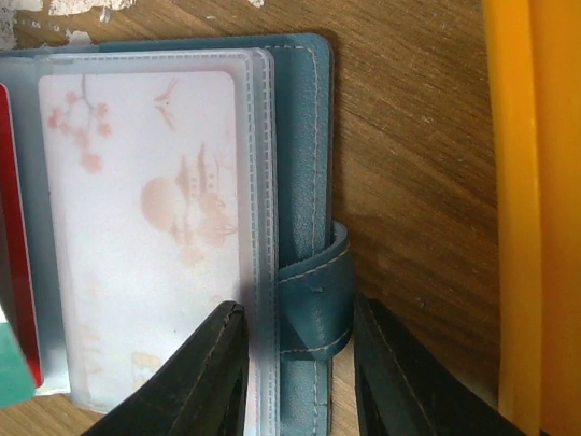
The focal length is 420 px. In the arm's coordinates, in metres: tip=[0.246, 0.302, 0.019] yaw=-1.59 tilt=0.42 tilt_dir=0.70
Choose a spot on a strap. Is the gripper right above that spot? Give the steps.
Strap: at (317, 284)
Where the gripper would land: (301, 324)
Error right in the picture ≈ 0.005 m
Error up in the picture ≈ 0.012 m
Picture right, in the arm's axes = (cos(yaw), sin(yaw)) = (cos(-1.59), sin(-1.59)) = (-0.019, -1.000)
Picture up, in the arm's axes = (-sin(yaw), cos(yaw)) = (1.000, -0.019)
Move = error right × picture right + error up × picture up = 0.005 × (-0.019, -1.000) + 0.012 × (1.000, -0.019) = (0.012, -0.005) m
New position = tip + move = (0.246, 0.302) + (0.012, -0.005) = (0.258, 0.297) m
Length of the move = √(0.012² + (-0.005)²) = 0.013 m
Lined up (within 0.02 m)? 0.013 < 0.02, so yes
